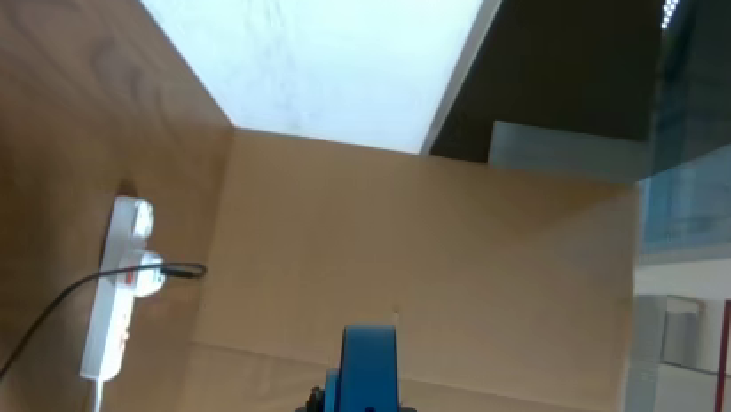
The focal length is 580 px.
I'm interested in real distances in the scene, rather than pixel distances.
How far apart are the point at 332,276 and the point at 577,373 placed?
46.2 centimetres

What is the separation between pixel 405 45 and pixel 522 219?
51.3cm

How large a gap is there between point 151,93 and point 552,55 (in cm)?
59.5

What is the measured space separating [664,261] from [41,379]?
2.635 m

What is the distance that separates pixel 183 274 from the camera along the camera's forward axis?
65.9cm

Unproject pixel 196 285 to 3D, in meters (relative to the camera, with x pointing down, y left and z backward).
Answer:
(0.141, 0.301, -1.013)

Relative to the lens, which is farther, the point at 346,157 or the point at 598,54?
the point at 346,157

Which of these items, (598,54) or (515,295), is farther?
(515,295)

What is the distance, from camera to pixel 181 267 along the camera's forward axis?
0.627m

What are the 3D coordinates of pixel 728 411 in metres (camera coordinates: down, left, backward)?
(0.990, -1.750, -2.728)

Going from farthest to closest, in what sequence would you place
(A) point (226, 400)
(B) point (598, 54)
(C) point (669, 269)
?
(C) point (669, 269) → (A) point (226, 400) → (B) point (598, 54)

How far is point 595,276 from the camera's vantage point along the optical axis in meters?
1.016

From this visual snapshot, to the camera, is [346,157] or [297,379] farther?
[346,157]

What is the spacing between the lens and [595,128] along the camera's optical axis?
42.40 inches

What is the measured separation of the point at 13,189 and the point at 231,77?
1.380ft

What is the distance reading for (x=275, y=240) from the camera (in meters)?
1.068

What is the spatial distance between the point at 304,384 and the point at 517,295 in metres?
0.411

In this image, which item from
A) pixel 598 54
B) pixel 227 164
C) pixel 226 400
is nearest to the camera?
pixel 598 54

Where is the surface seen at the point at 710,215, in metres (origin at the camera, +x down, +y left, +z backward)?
(0.050, -1.673, -2.795)

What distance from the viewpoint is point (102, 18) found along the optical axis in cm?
55.6

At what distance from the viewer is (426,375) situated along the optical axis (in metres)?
1.006

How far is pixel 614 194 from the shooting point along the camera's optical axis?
104.2 centimetres

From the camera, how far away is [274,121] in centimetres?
103.5
